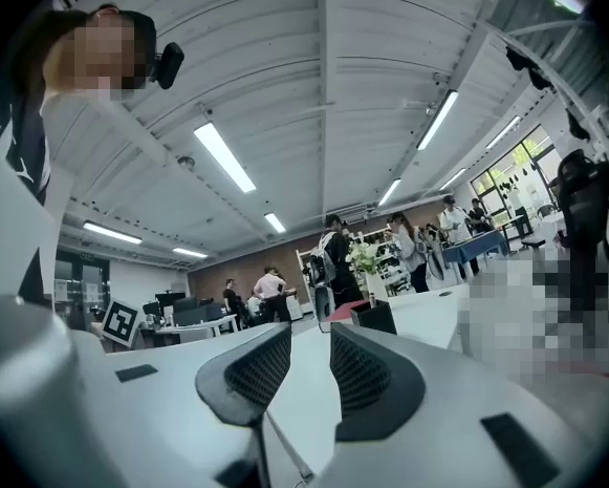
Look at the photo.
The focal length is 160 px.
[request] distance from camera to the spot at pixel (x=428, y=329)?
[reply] 0.33 m
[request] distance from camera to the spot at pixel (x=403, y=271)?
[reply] 3.99 m
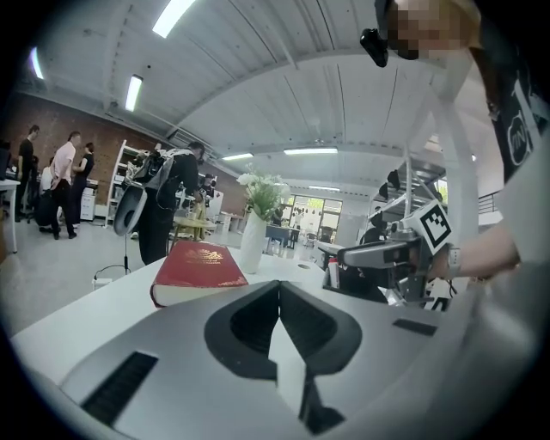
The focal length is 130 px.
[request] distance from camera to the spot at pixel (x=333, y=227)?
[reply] 4.37 m
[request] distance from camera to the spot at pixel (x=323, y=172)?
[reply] 4.19 m
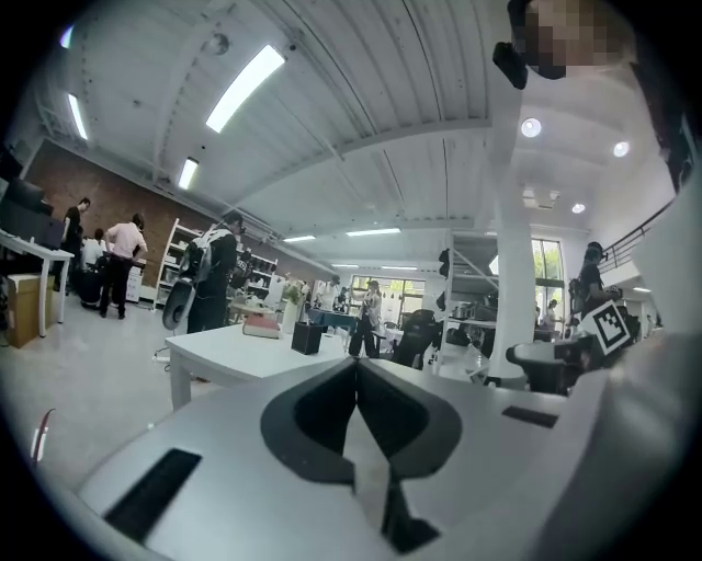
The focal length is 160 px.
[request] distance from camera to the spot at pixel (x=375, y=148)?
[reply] 1.57 m
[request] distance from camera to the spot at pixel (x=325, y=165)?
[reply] 1.96 m
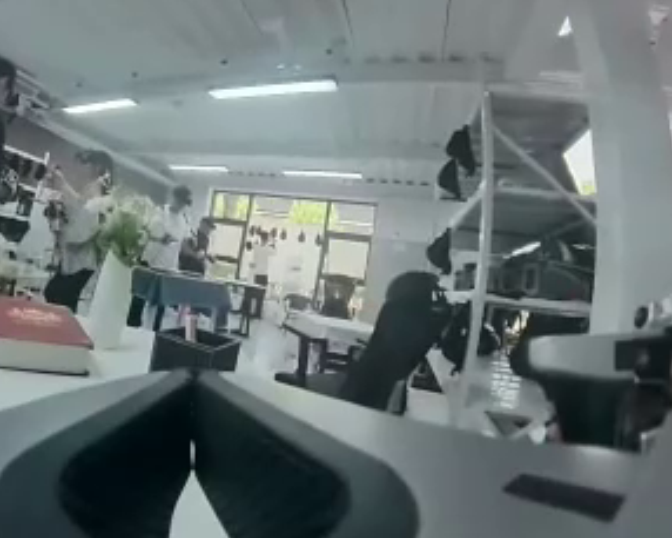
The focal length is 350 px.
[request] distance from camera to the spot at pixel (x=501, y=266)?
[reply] 2.13 m
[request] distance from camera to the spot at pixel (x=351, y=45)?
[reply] 2.75 m
